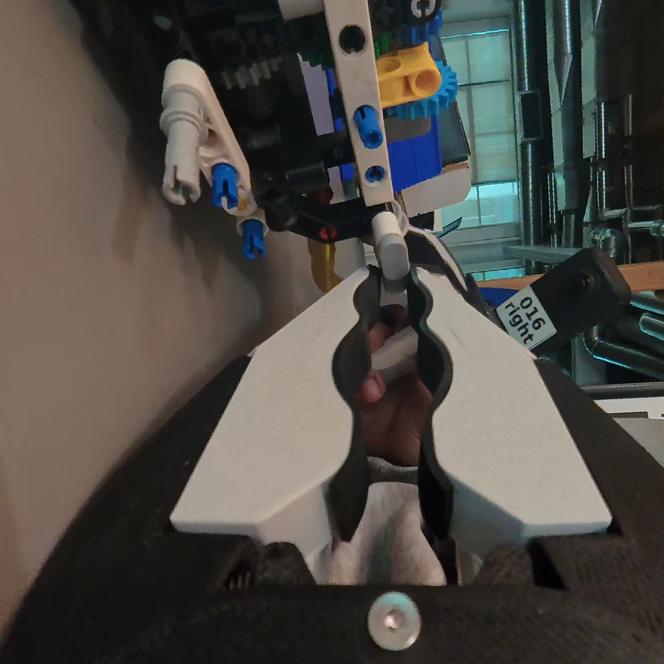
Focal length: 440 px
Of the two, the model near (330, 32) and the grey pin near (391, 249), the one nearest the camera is the model.
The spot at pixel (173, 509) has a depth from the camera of 0.072 m.
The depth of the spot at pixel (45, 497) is 0.071 m.
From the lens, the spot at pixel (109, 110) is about 0.094 m away.
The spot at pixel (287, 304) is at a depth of 0.209 m.
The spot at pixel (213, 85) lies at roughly 0.096 m from the camera.
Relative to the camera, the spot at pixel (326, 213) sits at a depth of 0.128 m.
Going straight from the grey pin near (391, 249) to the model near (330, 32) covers 0.052 m.
